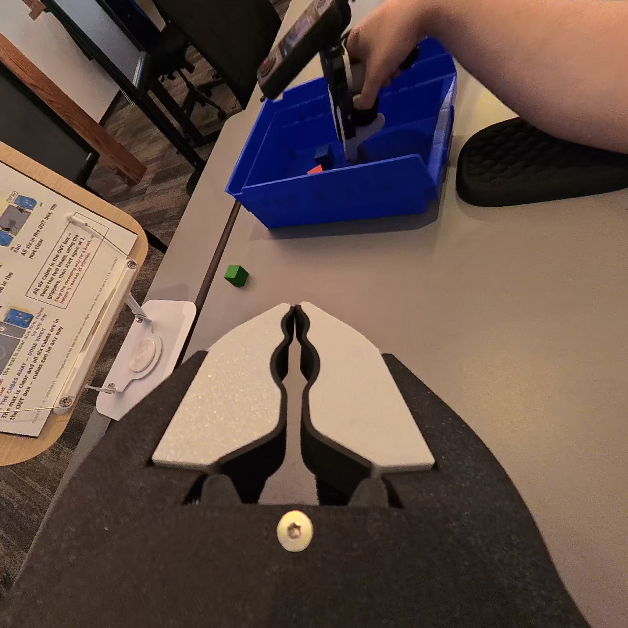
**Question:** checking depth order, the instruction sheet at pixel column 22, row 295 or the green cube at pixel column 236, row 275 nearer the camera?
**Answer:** the instruction sheet

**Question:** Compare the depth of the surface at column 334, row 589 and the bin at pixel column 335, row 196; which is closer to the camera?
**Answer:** the surface at column 334, row 589

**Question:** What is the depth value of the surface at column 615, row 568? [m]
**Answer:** about 0.212 m

